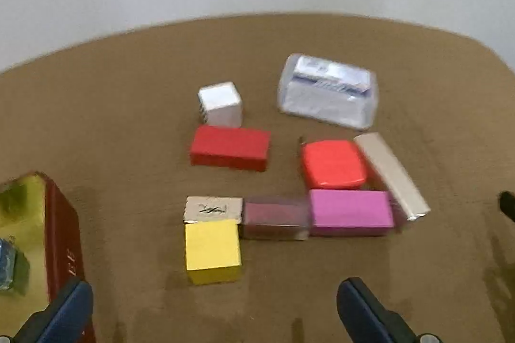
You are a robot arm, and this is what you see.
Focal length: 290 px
Let's figure out how wide the white cube @ 218,100 is. Report lengths in centimeters. Use a full sentence.
The breadth of the white cube @ 218,100 is about 3.3 cm.

At what distance from the camera does the white cube @ 218,100 appear? Report lengths in centimeters. Use a full sentence.
From the viewpoint of this photo, the white cube @ 218,100 is 22.4 cm away.

Looking at this picture, how long is the red block @ 235,148? Report lengths in centimeters. Use a full sentence.
The longest visible dimension of the red block @ 235,148 is 5.7 cm.

Any idea how far the white cube @ 218,100 is from the red block @ 235,148? Report lengths in centimeters. Use a full sentence.
The straight-line distance between the white cube @ 218,100 and the red block @ 235,148 is 4.2 cm.

